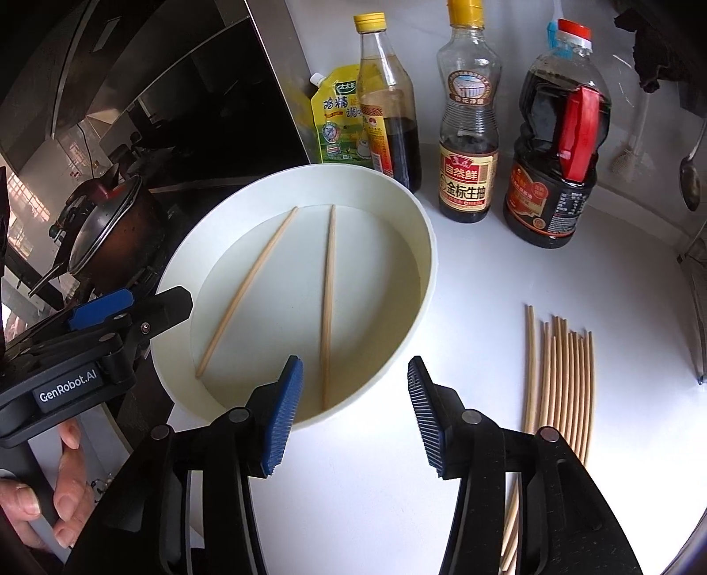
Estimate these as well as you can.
please estimate depth for the desk at (508, 274)
Report lengths in cm. Number only.
=> 26.0
whats closer to the camera the chopsticks at (561, 380) or the surface at (446, 527)
=> surface at (446, 527)
Distance of the chopsticks at (561, 380) relative to the desk at (508, 274), in cm? Number only.
=> 12.6
The surface at (381, 435) or the surface at (373, 116): which one is farther away from the camera?
=> surface at (373, 116)
The surface at (338, 201) — depth, in cm? Number only.
=> 32.1
